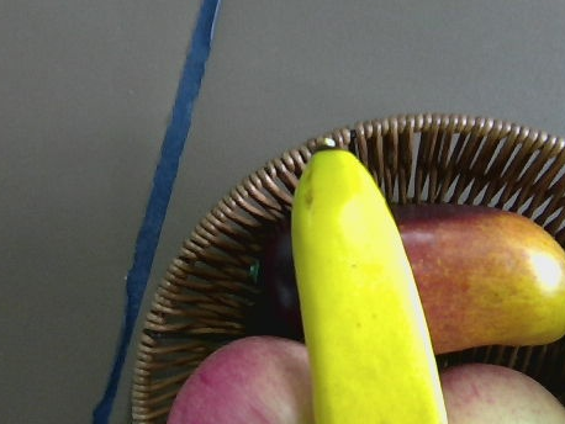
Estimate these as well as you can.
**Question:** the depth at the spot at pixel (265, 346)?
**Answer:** Estimated at 20.4cm.

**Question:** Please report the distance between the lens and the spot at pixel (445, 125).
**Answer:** It's about 21.5cm away.

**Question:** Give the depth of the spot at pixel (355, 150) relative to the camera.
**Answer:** Around 22.4cm.

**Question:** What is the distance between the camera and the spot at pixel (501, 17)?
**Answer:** 25.9cm.

